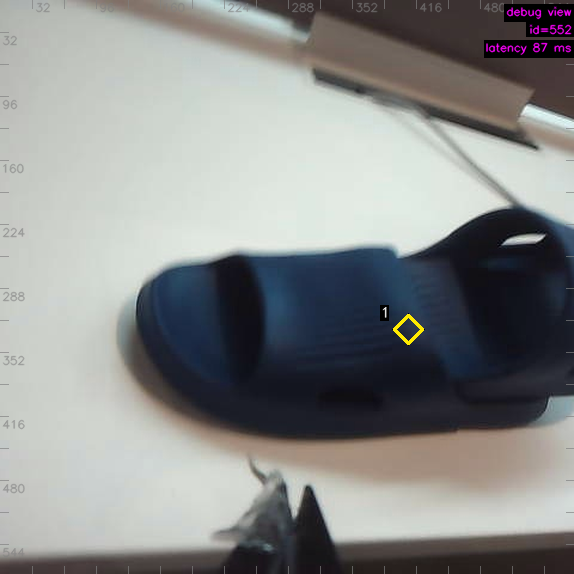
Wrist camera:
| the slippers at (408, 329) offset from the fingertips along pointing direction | 178 mm |
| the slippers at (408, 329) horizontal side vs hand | right |
